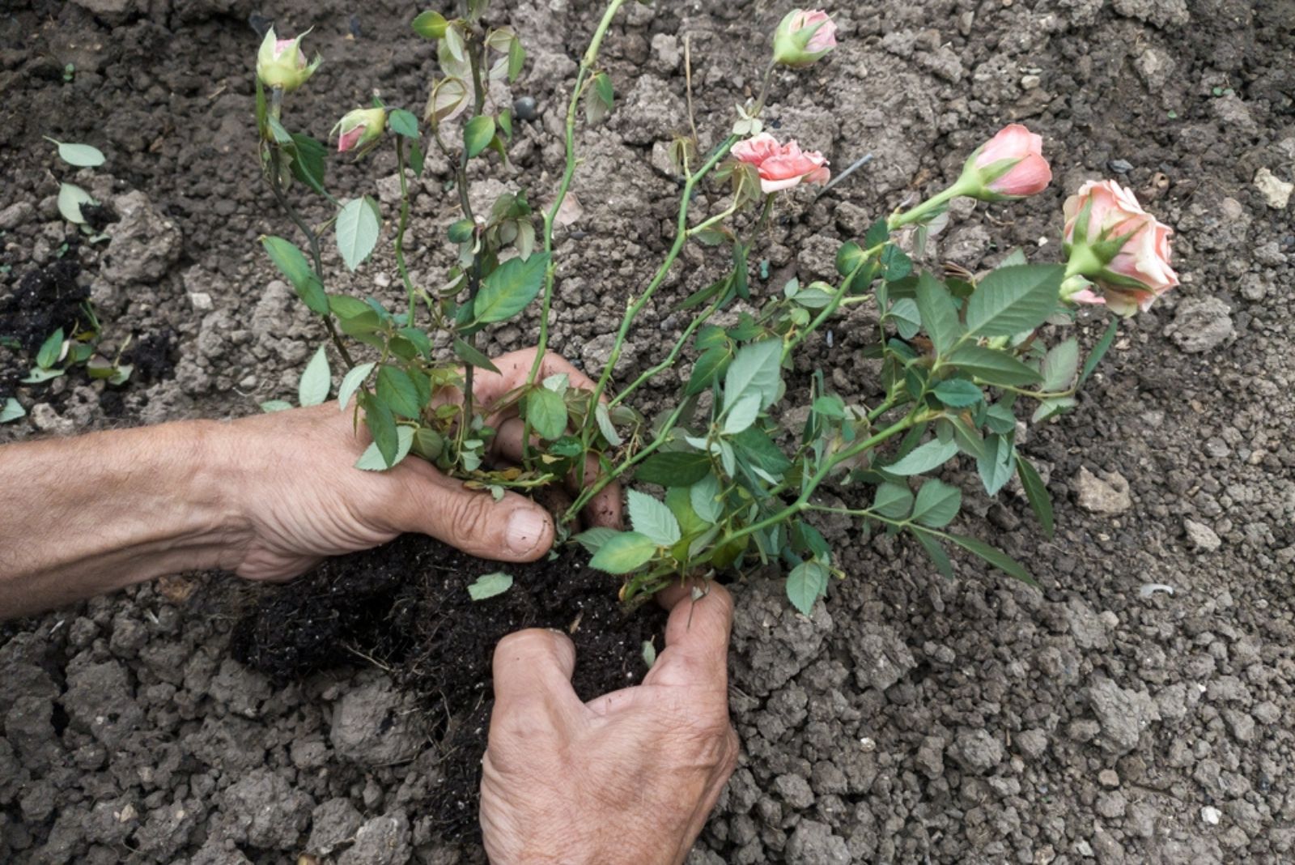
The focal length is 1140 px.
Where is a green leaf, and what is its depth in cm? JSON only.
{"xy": [1014, 300], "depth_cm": 41.2}
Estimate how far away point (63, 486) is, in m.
0.592
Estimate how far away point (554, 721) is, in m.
0.535
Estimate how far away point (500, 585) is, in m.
0.579
